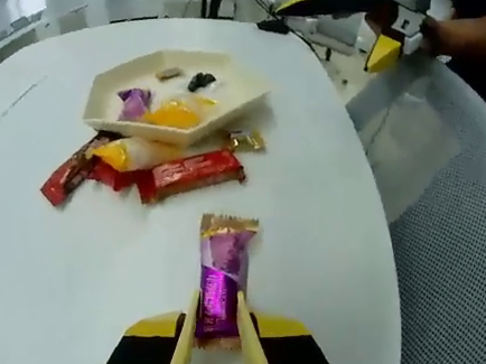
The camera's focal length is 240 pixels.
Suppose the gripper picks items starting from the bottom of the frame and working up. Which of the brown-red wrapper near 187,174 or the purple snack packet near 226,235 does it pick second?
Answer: the brown-red wrapper
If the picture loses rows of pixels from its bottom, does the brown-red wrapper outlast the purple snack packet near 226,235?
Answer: yes
